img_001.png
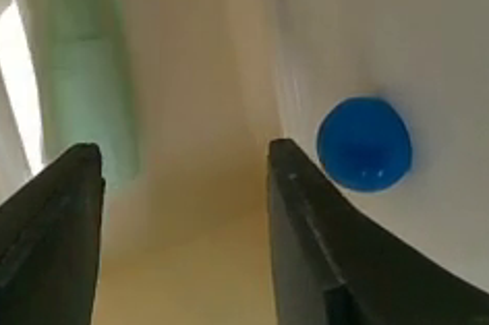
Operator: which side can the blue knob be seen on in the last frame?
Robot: right
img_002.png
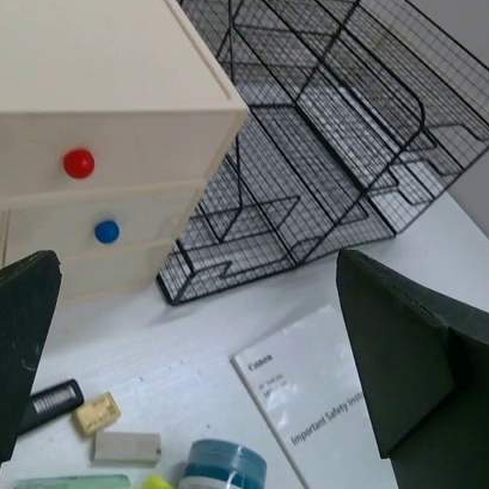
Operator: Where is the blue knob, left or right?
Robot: left
